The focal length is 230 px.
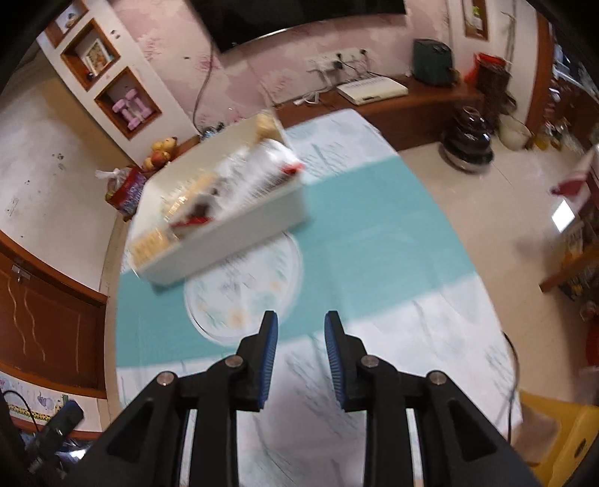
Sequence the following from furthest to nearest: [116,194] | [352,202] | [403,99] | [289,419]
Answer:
[403,99] → [116,194] → [352,202] → [289,419]

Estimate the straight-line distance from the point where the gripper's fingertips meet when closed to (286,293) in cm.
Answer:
16.3

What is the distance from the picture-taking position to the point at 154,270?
302mm

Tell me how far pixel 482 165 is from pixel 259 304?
141.1 cm

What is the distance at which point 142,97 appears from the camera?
805 millimetres

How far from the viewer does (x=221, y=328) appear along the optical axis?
0.296m

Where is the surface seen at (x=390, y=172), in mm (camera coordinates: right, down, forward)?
(142, -135, 326)

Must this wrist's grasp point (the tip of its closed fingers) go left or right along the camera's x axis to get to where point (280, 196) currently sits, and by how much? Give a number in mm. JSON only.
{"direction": "left", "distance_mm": 25}

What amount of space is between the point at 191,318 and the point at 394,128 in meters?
1.278

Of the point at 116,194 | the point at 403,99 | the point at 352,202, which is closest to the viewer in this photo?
the point at 352,202

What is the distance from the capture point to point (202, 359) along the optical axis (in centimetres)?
28.3

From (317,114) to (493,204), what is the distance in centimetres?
106.9

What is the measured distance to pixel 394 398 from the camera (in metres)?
0.060

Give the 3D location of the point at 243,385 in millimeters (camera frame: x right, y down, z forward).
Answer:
(-21, 48, 75)

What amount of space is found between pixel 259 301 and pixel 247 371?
0.218 metres

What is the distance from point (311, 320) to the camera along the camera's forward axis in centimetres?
26.6

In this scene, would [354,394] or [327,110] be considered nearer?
[354,394]

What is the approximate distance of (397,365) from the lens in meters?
0.214

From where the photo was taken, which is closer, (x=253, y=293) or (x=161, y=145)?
(x=253, y=293)

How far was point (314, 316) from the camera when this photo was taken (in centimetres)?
26.7

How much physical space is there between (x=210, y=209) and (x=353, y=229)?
0.642ft

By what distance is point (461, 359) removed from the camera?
19.1 cm

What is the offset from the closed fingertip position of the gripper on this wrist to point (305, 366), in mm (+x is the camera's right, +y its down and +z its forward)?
(4, 89, 114)

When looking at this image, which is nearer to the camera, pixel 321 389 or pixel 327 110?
pixel 321 389

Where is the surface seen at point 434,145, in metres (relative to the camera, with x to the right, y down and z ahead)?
(0.867, -0.730, 1.169)

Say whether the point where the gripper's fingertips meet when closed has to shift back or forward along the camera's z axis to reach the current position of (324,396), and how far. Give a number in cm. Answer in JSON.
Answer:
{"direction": "forward", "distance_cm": 9.3}

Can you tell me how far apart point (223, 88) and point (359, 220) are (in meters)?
1.260
